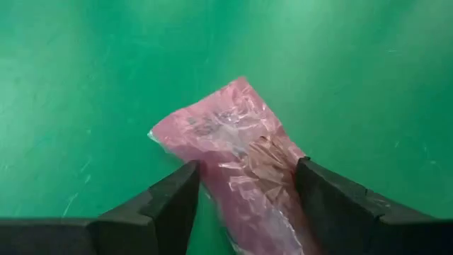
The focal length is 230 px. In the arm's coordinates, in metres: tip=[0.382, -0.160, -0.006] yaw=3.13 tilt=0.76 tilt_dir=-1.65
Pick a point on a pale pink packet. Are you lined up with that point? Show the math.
Pale pink packet: pixel (244, 159)
Where the gripper would land if lowered straight down: (249, 169)
Offset right in the picture ≈ -0.003 m
Offset up in the picture ≈ 0.003 m
Picture right, in the arm's axes = (cos(yaw), sin(yaw)) = (cos(3.13), sin(3.13)) = (-1.000, 0.012)
Picture up, in the arm's axes = (-sin(yaw), cos(yaw)) = (-0.012, -1.000)
Move = offset right * picture right + offset up * picture up = -0.003 * (-1.000, 0.012) + 0.003 * (-0.012, -1.000) = (0.003, -0.003) m
Goal = tip + move = (0.382, -0.160) + (0.003, -0.003) = (0.385, -0.163) m
Distance to move = sqrt(0.003^2 + (-0.003)^2) = 0.004 m
Lined up (within 0.02 m)? 0.004 < 0.02, so yes
